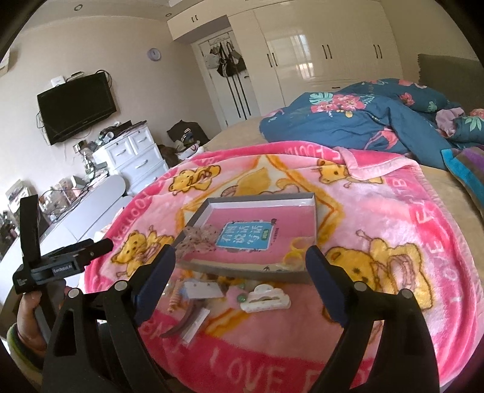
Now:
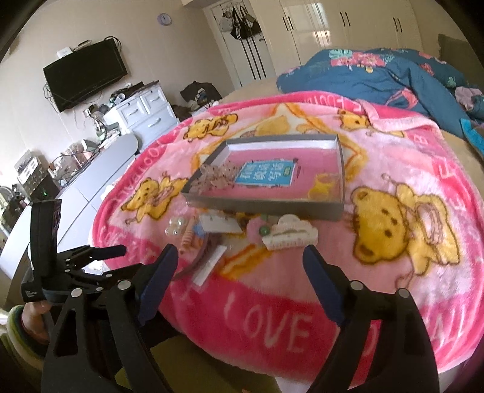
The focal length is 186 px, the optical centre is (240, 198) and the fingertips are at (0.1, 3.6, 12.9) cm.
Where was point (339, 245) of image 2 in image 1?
[309, 307]
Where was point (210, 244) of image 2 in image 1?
[195, 307]
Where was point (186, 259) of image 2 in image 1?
[175, 318]
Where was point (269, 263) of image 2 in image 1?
[247, 323]
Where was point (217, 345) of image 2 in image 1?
[205, 388]
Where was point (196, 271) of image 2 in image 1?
[184, 330]
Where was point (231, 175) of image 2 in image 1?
[213, 239]
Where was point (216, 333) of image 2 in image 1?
[203, 379]
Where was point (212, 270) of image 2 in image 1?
[198, 330]
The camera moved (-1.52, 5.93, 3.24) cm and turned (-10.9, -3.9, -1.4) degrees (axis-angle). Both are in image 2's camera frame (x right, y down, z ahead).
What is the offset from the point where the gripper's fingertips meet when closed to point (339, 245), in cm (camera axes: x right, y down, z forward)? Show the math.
Same point in image 1: (309, 307)
Lens distortion: noticeable, but triangulation still works here
Corrected for the turn = (309, 307) rotated by (10.9, 3.9, 1.4) degrees = (315, 268)
Shift in x = 315 - 339 = -24 px
Pixels from centre = 315 - 240 = 75 px
Depth = (focal length × move right - pixels from centre × move ahead) / shift = (186 × (-1.52) - 75 × 3.24) / (-24) = (-282.72 - 243) / (-24) = -525.72 / (-24) = 21.9 cm
Right of the camera ≈ 13.2 cm
Down from the camera ≈ 6.2 cm
From the fingertips = (right, down, depth) - fingertips = (13.2, 6.2, 21.9) - (0.1, 3.6, 12.9) = (13.1, 2.6, 9.0) cm
Between the fingers? no
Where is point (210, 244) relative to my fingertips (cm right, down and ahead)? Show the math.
Same point in image 1: (195, 307)
Lens distortion: too large to triangulate
Depth by eye ≈ 27.9 cm
Right of the camera ≈ -4.6 cm
Down from the camera ≈ 7.1 cm
From the fingertips = (right, down, depth) - fingertips = (-4.6, 7.1, 27.9) - (0.1, 3.6, 12.9) = (-4.7, 3.5, 15.0) cm
Between the fingers? no
